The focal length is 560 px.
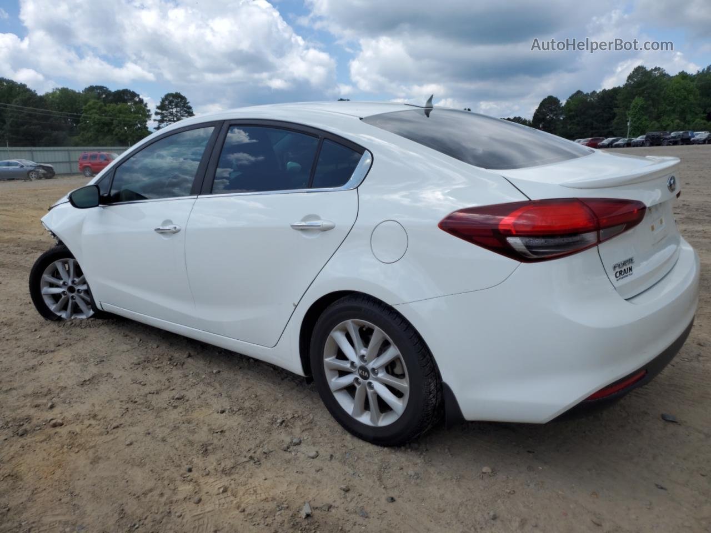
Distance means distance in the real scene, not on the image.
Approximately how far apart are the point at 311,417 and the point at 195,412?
671 millimetres

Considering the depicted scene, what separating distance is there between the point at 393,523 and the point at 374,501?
0.16 m

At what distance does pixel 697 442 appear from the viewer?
2709 mm

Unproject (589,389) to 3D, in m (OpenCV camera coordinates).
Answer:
(0.90, 0.48, 2.16)

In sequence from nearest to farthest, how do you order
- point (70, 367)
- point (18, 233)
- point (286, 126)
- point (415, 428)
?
point (415, 428), point (286, 126), point (70, 367), point (18, 233)

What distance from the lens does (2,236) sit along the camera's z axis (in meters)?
9.59

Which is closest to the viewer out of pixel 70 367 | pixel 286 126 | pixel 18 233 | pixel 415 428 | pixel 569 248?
pixel 569 248

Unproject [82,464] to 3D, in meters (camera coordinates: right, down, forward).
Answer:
(-1.31, 0.95, 2.68)

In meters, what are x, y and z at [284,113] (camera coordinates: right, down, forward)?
(-0.40, -0.87, 3.17)

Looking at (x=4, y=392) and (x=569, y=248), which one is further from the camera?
(x=4, y=392)

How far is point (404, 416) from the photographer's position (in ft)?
8.39

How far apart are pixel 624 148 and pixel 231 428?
195 ft

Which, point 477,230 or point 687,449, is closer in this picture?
point 477,230

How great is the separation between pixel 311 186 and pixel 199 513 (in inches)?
62.8

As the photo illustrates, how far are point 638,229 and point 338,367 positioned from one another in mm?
1509

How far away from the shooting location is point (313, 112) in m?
3.07

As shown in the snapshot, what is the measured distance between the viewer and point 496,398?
2.30 m

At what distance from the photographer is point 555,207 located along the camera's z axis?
2.16 meters

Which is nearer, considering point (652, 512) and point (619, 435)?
point (652, 512)

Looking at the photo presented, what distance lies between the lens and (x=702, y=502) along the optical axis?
228 cm

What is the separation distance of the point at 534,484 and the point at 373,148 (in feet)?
5.56

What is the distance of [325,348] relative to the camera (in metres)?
2.79

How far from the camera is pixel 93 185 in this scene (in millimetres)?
4094
